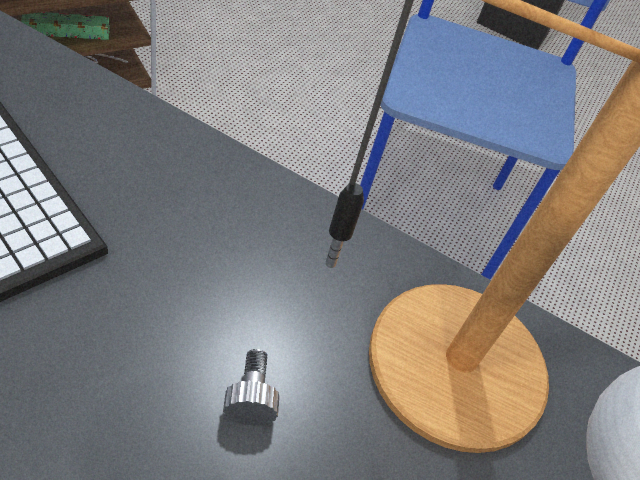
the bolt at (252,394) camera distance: 0.459m
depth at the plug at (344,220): 0.353m
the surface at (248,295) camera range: 0.555m
